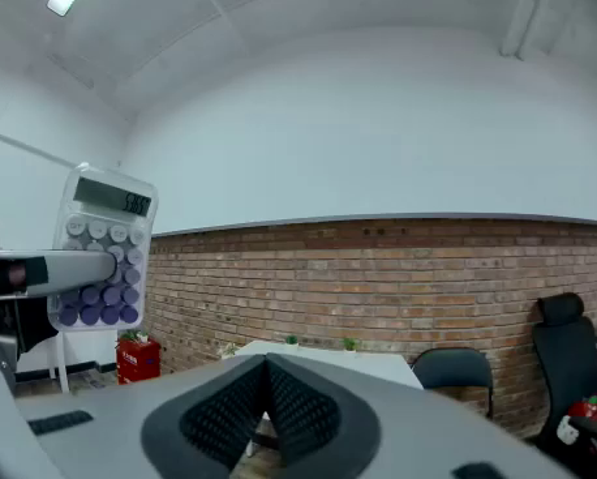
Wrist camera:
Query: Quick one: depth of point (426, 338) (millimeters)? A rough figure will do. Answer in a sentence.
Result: It's roughly 836 mm from the lens.
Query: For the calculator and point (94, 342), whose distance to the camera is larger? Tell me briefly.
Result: Probably point (94, 342).
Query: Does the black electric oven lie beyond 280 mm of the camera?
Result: I don't see any black electric oven in this image.
